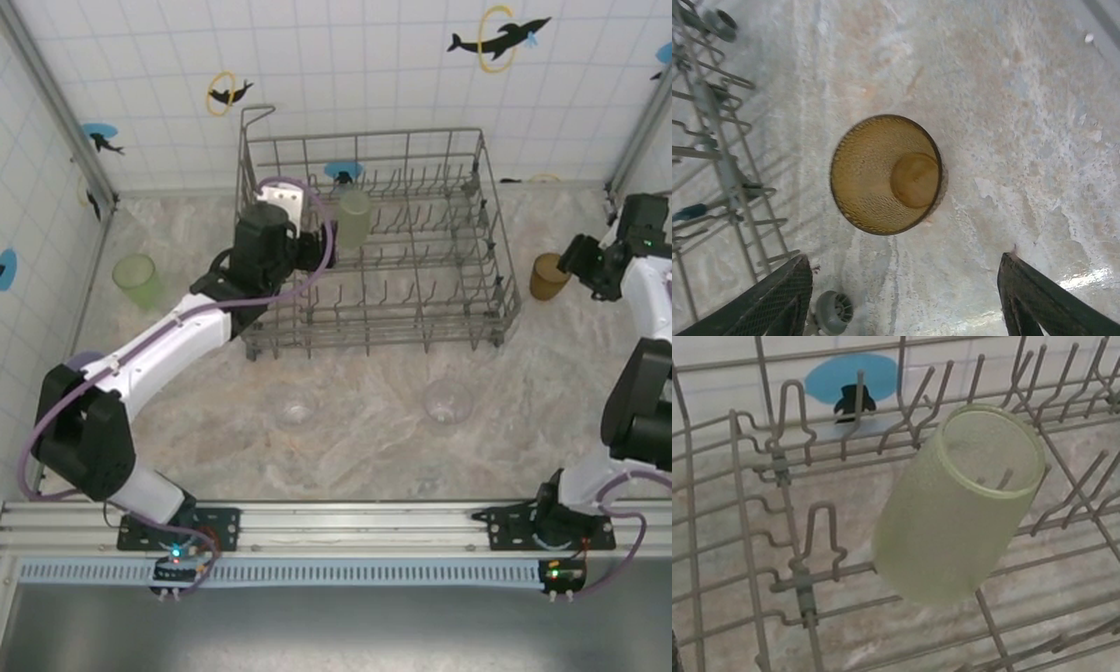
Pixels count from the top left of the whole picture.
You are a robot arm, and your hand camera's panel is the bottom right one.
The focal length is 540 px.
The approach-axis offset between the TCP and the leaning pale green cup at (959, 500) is 15.3 centimetres.
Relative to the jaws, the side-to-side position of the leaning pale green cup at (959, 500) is 1.1 centimetres to the right.
